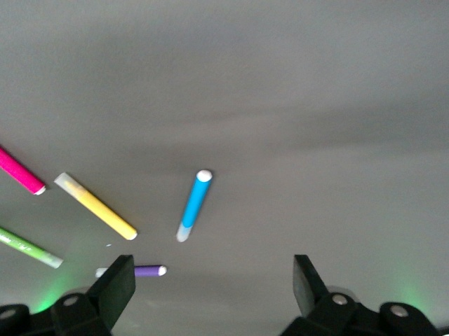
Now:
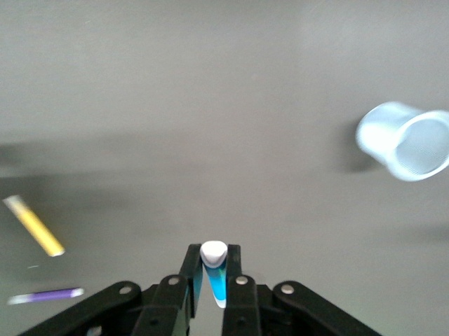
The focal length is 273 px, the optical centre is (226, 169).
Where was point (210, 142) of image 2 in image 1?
[380, 71]
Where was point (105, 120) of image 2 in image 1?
[176, 46]
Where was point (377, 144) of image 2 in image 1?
out of view
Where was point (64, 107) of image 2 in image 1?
[100, 30]
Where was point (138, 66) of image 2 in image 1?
out of view
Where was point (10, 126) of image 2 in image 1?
[28, 75]
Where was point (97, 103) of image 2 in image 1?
[157, 14]
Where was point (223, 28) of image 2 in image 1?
out of view
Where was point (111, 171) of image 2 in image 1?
[193, 135]
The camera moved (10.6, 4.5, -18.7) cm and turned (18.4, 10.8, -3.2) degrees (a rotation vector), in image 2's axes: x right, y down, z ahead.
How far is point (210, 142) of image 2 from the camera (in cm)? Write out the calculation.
In image 1: (380, 71)
Lens distortion: small
With the camera's turn undone = (380, 71) rotated by (-18.4, -10.8, 3.2) degrees = (314, 173)
Disparity in x = 314 - 210 = 104 px
Pixels from centre = 314 - 226 = 88 px
Depth = (focal length * move right - pixels from centre * move ahead) / disparity = (273 * 10.6 - 88 * (-18.7)) / 104 = (2893.8 - (-1645.6)) / 104 = 4539.4 / 104 = 43.6 cm
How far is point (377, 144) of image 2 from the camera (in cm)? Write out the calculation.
In image 1: out of view, so can't triangulate
Depth by eye: about 37.8 cm
